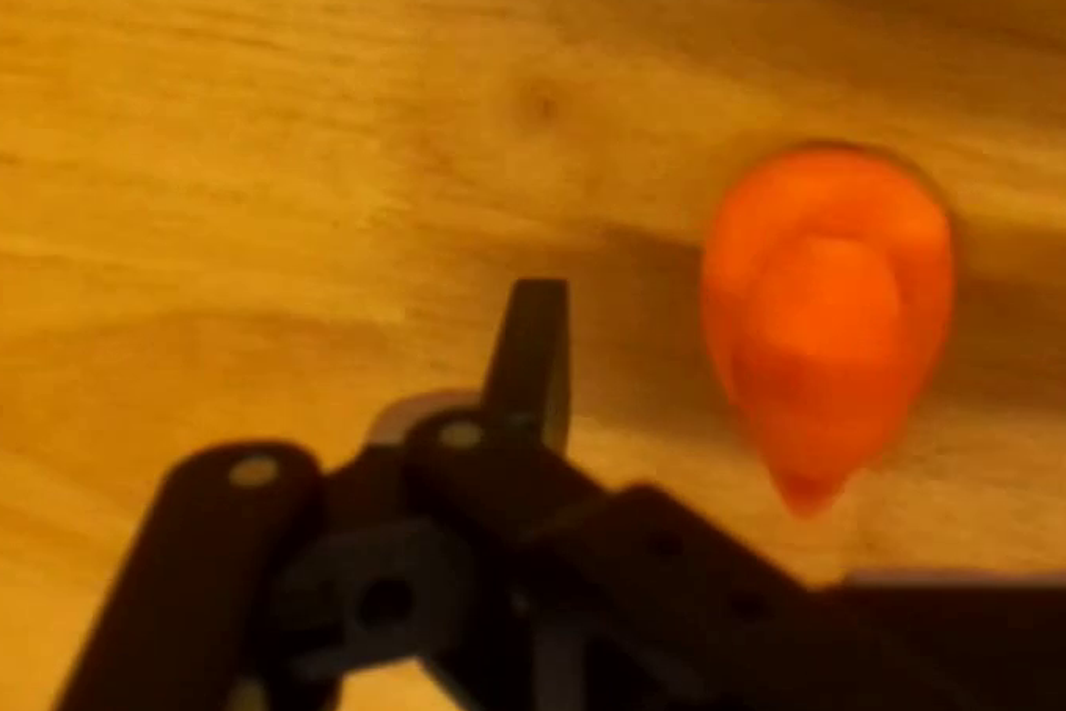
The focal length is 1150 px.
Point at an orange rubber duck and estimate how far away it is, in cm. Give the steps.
Location: (826, 283)
Edge pixels: (827, 146), (827, 504)
Apparent size = 504 − 146 = 358 px
Physical size ≈ 5.3 cm
Distance from the camera = focal length × physical size / apparent size = 1150 × 5.3 / 358 = 17.0 cm
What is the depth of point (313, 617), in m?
0.110
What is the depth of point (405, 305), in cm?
19.3
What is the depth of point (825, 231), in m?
0.159
